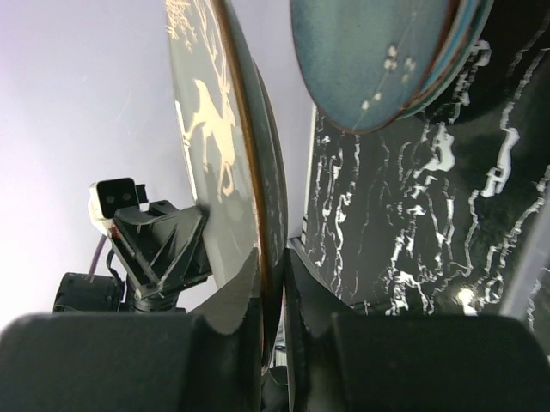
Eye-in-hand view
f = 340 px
<question>Tell me how far into the scene pixel (155, 45) sits, measured from the camera. Tell me briefly.</question>
<answer>Estimated at 0.452 m.</answer>
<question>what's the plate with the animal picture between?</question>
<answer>the gripper's dark fingers</answer>
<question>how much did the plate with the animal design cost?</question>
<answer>i can't tell its price from a photo.</answer>
<question>I wonder if pixel (491, 139) is further away from the camera than pixel (11, 137).</question>
<answer>No</answer>
<question>Checking: how far is the floral plate seen at (369, 51) from pixel (491, 139)? Tell me briefly.</question>
<answer>Close to 0.123 m.</answer>
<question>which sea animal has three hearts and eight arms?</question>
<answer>an octopus</answer>
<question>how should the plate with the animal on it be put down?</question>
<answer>lower it slowly and keep a steady grip until it's fully supported, so it doesn't chip or crack.</answer>
<question>How much more remote from the camera is pixel (29, 169) than the floral plate seen at (369, 51)? Tell me briefly.</question>
<answer>0.197 m behind.</answer>
